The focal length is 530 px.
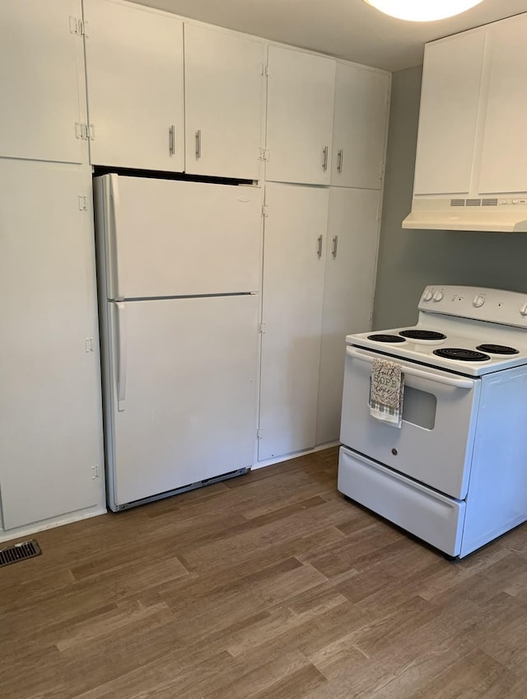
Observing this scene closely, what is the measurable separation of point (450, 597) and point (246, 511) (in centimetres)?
107

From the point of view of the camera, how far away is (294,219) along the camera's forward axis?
10.00 feet

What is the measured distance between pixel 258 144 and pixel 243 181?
0.21m

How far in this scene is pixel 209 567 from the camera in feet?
7.63

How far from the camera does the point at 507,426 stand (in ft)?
7.86

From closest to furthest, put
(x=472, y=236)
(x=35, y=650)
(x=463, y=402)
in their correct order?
(x=35, y=650)
(x=463, y=402)
(x=472, y=236)

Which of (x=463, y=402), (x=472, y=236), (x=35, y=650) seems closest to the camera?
(x=35, y=650)

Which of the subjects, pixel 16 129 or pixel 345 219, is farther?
pixel 345 219

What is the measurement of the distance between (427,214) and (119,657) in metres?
2.44

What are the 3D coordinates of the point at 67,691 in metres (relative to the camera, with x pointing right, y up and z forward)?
(-0.63, -1.10, 1.70)

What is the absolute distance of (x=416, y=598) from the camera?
7.10 ft

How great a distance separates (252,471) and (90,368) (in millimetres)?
1223

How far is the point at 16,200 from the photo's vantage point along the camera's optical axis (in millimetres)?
2201

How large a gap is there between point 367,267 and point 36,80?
7.08 ft

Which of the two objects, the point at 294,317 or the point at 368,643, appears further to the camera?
the point at 294,317

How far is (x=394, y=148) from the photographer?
3350 mm

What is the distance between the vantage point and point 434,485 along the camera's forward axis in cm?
240

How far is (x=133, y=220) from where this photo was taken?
94.4 inches

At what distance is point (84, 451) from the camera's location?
261cm

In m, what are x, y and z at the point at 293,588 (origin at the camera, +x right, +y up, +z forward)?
(0.13, -1.00, 2.21)

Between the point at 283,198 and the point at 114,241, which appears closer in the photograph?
the point at 114,241

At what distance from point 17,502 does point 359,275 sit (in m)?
2.35

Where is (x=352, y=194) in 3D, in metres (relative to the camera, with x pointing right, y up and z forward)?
(0.55, 0.96, 3.28)
